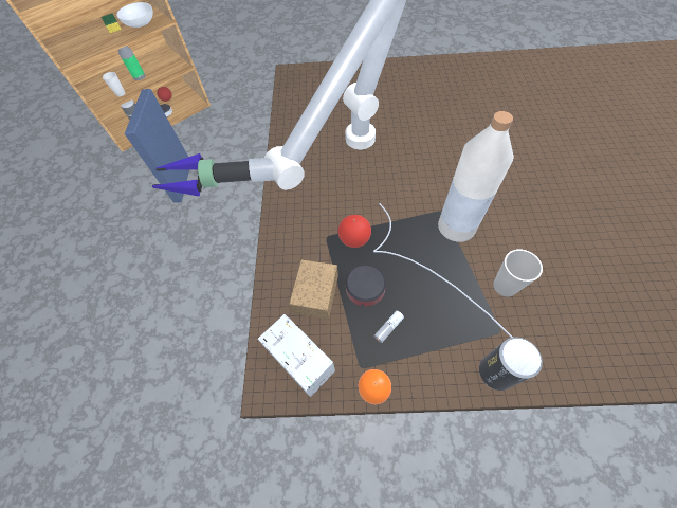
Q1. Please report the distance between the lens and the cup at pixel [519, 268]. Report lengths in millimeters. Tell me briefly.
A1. Looks like 733 millimetres.

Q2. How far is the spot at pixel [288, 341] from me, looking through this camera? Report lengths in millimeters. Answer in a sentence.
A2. It's about 653 millimetres away.

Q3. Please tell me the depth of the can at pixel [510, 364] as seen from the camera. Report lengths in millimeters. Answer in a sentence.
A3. The depth is 566 millimetres.

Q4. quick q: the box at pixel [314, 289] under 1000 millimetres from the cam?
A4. yes

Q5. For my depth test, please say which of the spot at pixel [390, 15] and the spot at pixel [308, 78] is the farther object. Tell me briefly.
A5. The spot at pixel [308, 78].

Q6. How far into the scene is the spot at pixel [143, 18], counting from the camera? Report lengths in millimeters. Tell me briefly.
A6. About 1659 millimetres.

